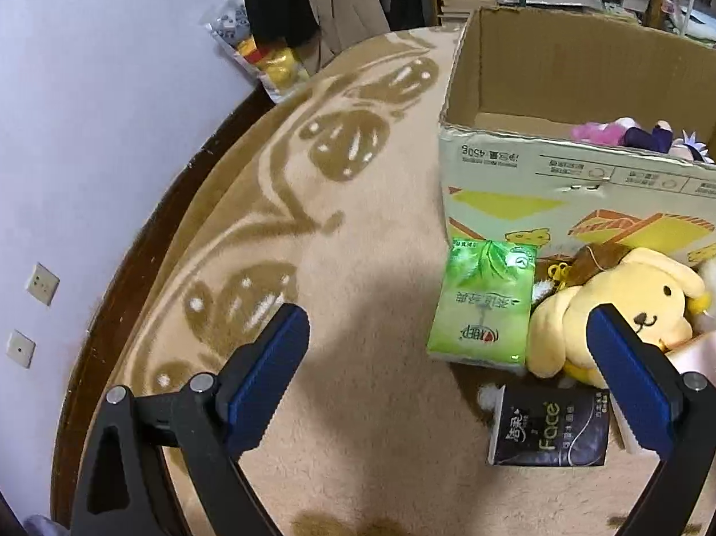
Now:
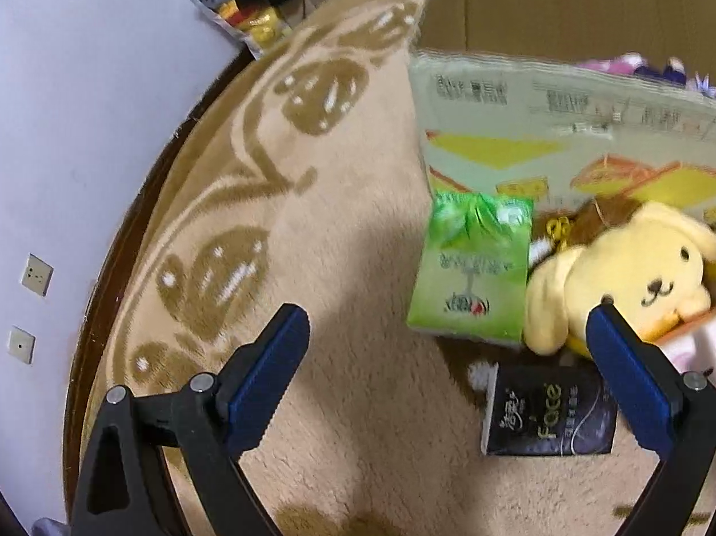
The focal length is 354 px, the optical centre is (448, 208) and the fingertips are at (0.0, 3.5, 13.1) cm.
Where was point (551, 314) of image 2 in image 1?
[551, 343]
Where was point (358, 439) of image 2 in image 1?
[377, 453]
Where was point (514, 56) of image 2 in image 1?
[522, 120]
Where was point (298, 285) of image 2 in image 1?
[324, 316]
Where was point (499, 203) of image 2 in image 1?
[508, 249]
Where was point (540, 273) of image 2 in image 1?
[542, 308]
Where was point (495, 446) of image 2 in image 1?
[501, 456]
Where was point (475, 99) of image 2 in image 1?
[491, 164]
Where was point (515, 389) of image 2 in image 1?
[519, 407]
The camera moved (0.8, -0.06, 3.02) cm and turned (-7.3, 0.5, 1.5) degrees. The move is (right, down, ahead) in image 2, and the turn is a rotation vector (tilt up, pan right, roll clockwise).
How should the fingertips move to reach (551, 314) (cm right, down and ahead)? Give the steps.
In image 1: (551, 343)
Lens distortion: too large to triangulate
Depth by eye: about 15.7 cm
Right of the camera: about 4.9 cm
Down from the camera: about 5.1 cm
From the fingertips = (right, down, depth) - fingertips = (4.9, 5.1, 15.7) - (0.0, 3.5, 13.1) = (4.9, 1.6, 2.6) cm
Between the fingers? no
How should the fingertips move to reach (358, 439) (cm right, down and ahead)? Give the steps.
In image 1: (377, 453)
Lens distortion: too large to triangulate
Depth by eye: about 15.2 cm
Right of the camera: about -4.7 cm
Down from the camera: about 12.2 cm
From the fingertips = (right, down, depth) - fingertips = (-4.7, 12.2, 15.2) - (0.0, 3.5, 13.1) = (-4.7, 8.7, 2.1) cm
Between the fingers? no
